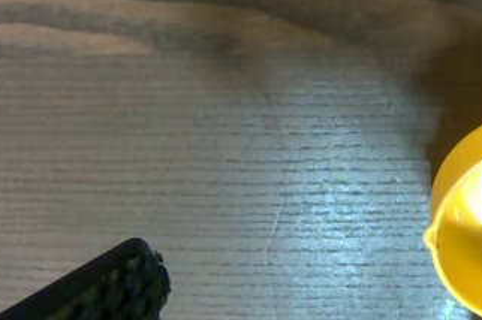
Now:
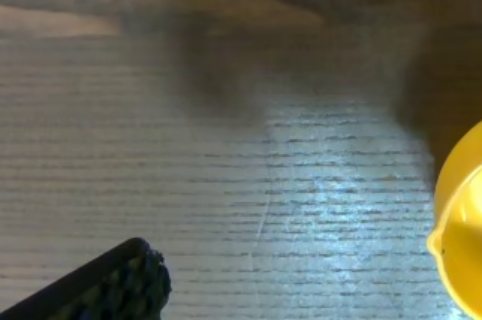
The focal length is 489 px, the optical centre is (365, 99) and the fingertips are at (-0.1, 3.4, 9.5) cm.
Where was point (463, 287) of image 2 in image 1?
[456, 279]
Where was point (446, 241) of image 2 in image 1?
[441, 237]
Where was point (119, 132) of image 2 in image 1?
[149, 140]
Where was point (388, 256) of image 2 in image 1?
[389, 252]
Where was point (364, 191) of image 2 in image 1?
[368, 193]
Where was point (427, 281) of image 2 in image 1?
[424, 275]
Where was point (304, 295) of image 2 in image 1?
[313, 287]
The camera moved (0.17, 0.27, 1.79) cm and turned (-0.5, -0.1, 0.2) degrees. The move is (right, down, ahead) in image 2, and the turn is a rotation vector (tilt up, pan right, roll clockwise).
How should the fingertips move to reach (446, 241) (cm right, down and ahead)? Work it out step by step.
Match in image 1: (441, 237)
Lens distortion: small
With the camera's turn undone = (441, 237) rotated by (0.5, 0.1, -0.2) degrees = (442, 232)
Parallax in y = 232 - 241 = -9 px, too small to triangulate
Depth by eye ≈ 12.3 cm
Right of the camera = (x - centre x) * depth / focal length = (446 - 365) * 12.3 / 489 = 2.0 cm
Down from the camera = (y - centre y) * depth / focal length = (241 - 99) * 12.3 / 489 = 3.6 cm
Offset = (right, down, depth) - fingertips = (2.0, 3.6, 12.3) - (-0.1, 3.4, 9.5) = (2.1, 0.2, 2.8) cm
Would closing now pinch that exact spot? no
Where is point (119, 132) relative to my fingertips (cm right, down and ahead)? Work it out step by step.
Match in image 1: (149, 140)
Lens distortion: small
With the camera's turn undone = (149, 140) rotated by (0.5, 0.1, -0.2) degrees = (150, 136)
Parallax in x = 150 - 119 = 31 px
Pixels from centre = 150 - 365 = -215 px
Depth = (focal length * move right - pixels from centre * move ahead) / parallax = (489 * 0.17 - (-215) * 1.79) / 31 = (83.13 - (-384.85)) / 31 = 467.98 / 31 = 15.1 cm
Right of the camera = (x - centre x) * depth / focal length = (119 - 365) * 15.1 / 489 = -7.6 cm
Down from the camera = (y - centre y) * depth / focal length = (132 - 99) * 15.1 / 489 = 1.0 cm
Offset = (right, down, depth) - fingertips = (-7.6, 1.0, 15.1) - (-0.1, 3.4, 9.5) = (-7.5, -2.4, 5.6) cm
Would closing now pinch that exact spot? no
